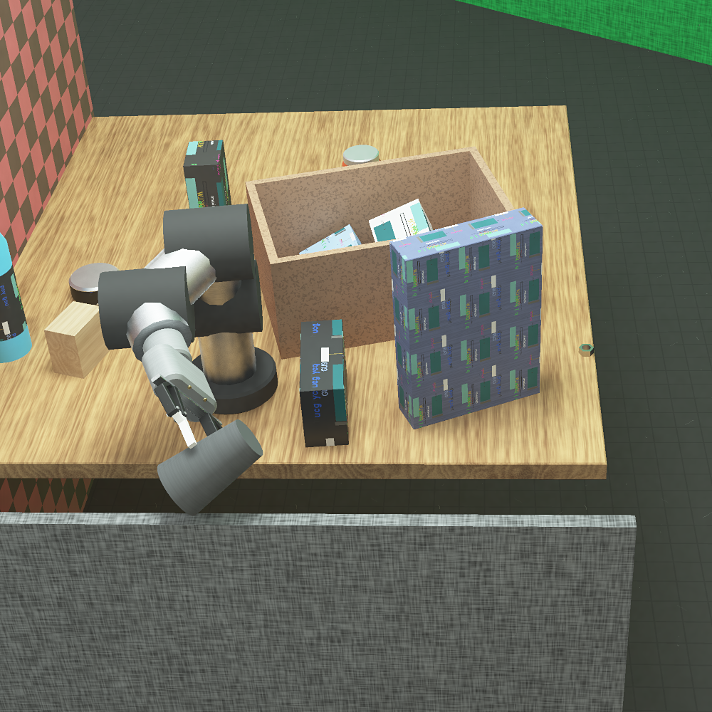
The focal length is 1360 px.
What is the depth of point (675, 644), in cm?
234.3
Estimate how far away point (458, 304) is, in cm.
181.7
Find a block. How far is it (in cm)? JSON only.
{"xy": [76, 340], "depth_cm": 201.9}
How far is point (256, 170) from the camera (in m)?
2.570
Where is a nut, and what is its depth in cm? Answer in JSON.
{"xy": [586, 349], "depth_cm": 203.6}
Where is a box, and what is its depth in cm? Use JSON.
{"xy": [323, 384], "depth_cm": 184.4}
